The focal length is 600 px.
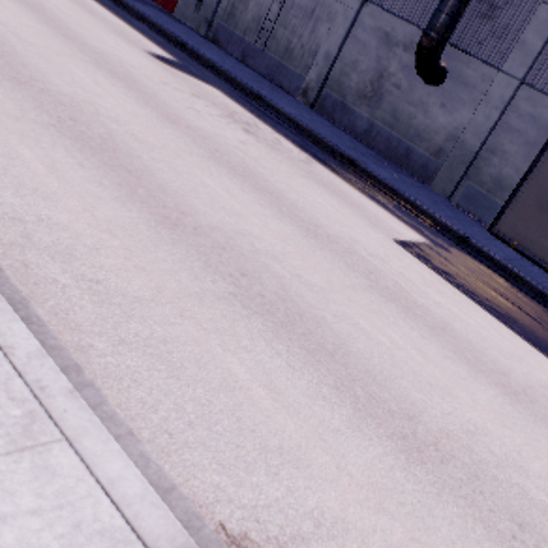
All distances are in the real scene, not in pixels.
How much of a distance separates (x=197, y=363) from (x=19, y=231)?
8.70 feet

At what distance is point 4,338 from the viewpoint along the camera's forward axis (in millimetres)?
5011

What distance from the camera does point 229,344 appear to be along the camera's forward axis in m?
7.08

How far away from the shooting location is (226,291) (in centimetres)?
825

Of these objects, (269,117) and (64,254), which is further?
(269,117)

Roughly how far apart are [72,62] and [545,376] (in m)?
13.0

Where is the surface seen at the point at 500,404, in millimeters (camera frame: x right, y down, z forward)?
(3595, 2082, 9130)

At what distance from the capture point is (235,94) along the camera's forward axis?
74.4ft

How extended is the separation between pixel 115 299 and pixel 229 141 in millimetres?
9808

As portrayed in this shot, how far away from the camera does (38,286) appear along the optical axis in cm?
641

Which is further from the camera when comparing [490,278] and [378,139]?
[378,139]

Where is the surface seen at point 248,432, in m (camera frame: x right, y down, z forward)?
(-0.23, 1.56, 5.78)

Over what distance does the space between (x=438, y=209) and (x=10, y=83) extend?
541 inches

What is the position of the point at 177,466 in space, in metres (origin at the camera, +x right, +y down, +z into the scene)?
(-0.79, 1.62, 4.98)

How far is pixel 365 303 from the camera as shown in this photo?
33.8ft

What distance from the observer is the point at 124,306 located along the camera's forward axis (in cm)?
679

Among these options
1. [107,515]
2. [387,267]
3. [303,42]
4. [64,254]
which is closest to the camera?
[107,515]

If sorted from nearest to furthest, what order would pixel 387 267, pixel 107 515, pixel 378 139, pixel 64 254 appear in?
pixel 107 515
pixel 64 254
pixel 387 267
pixel 378 139

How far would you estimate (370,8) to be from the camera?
84.9 feet

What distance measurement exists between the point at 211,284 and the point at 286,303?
1211mm

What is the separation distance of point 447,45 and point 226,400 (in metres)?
21.6

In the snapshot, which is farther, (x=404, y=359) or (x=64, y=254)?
(x=404, y=359)

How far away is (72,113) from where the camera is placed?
1190 cm
